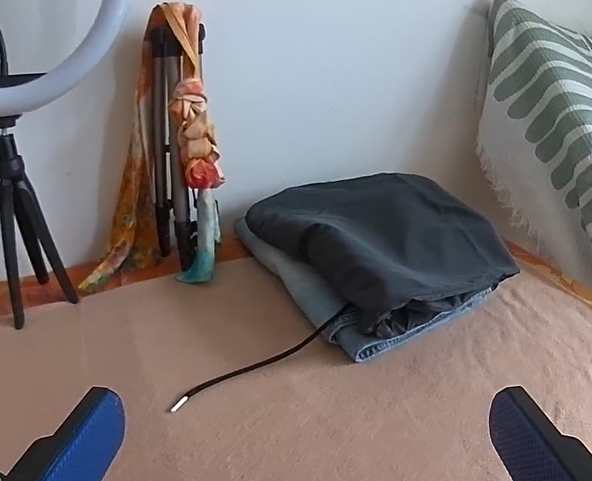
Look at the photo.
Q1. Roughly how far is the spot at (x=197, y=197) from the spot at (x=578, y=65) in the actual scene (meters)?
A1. 0.72 m

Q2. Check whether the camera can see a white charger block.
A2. no

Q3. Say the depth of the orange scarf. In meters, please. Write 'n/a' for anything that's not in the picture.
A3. 0.46 m

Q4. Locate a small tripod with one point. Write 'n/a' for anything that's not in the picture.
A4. (x=10, y=168)

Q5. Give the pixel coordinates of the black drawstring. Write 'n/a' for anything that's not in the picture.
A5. (x=245, y=370)

